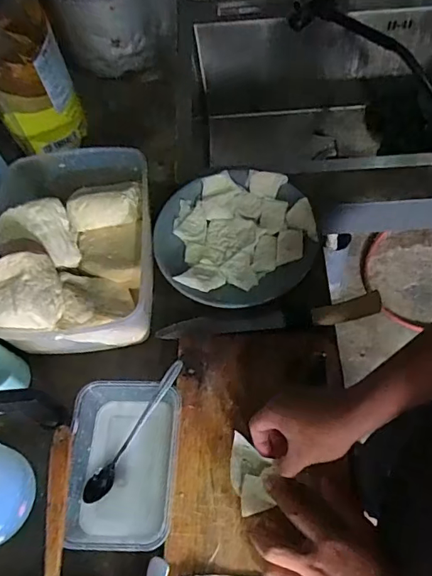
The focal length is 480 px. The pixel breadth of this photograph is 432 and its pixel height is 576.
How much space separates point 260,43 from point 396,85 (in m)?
0.308

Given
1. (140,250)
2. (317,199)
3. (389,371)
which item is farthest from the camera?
(317,199)

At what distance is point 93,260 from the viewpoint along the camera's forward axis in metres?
0.619

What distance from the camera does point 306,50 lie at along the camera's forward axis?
0.988m

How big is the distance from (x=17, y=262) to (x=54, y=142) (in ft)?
0.949

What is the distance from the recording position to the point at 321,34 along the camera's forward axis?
95.6cm

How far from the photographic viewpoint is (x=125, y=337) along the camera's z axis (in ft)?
1.913

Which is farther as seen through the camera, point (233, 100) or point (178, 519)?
point (233, 100)

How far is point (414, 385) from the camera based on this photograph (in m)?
0.413

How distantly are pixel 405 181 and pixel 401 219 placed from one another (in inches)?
2.17

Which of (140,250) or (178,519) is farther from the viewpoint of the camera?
(140,250)

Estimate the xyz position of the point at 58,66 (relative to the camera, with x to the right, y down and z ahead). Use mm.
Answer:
(-214, -303, 699)

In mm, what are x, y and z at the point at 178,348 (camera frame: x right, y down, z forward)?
(-45, 74, 589)

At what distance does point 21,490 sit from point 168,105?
0.623 m

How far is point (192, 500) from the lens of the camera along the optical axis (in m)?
0.495

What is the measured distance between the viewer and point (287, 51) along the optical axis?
984 mm

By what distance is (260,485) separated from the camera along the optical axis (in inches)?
19.27

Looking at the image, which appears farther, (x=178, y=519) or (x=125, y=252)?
(x=125, y=252)

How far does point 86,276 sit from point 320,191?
0.356 meters

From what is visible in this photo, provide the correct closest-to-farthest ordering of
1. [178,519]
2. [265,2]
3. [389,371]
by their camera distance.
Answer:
[389,371] < [178,519] < [265,2]

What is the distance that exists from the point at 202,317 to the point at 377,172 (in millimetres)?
353

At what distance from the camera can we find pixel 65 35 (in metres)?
0.784

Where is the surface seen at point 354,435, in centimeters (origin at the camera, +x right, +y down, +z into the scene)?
(12.4, 13.3, 42.1)
